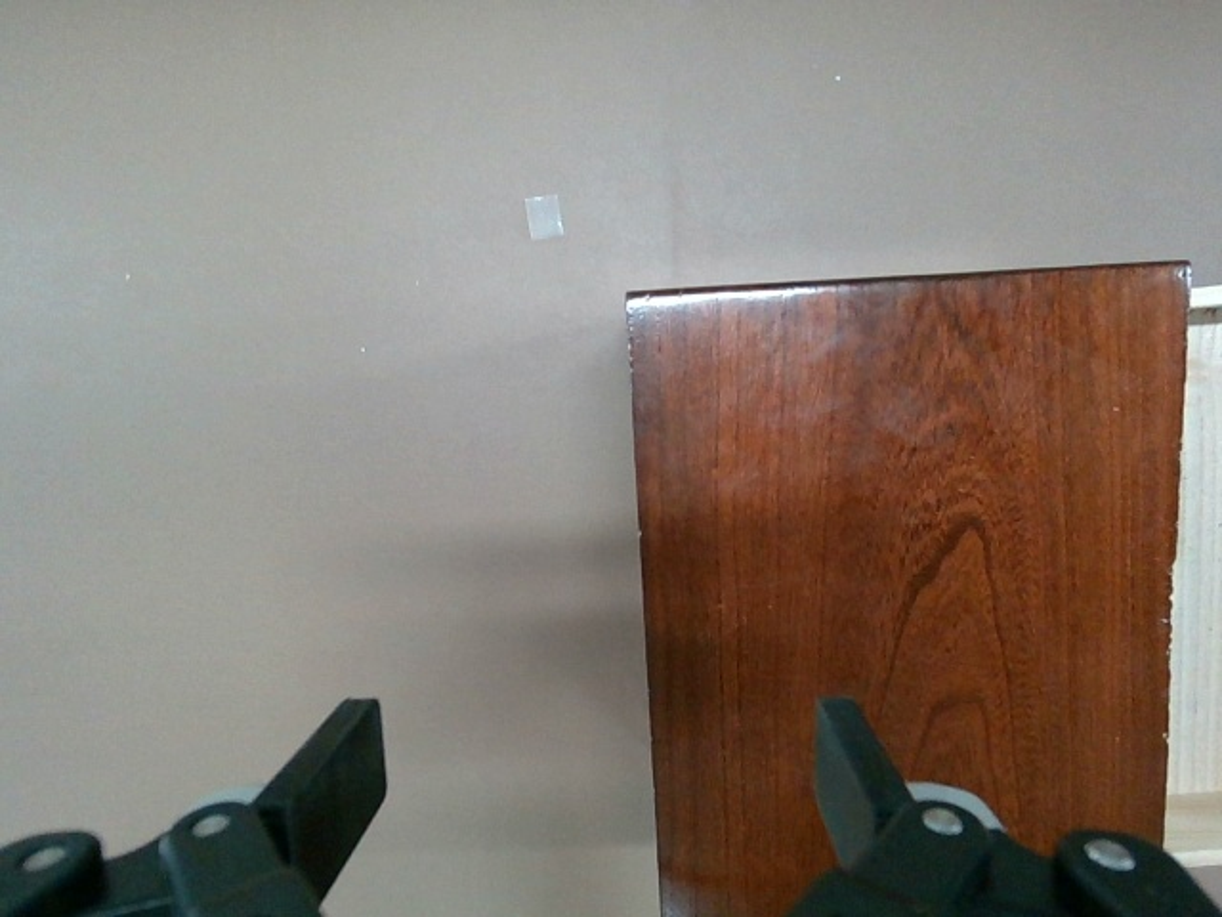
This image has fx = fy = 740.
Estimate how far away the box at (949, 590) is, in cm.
35.5
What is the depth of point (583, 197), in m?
0.533
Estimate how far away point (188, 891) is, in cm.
9.3
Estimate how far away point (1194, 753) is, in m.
0.462
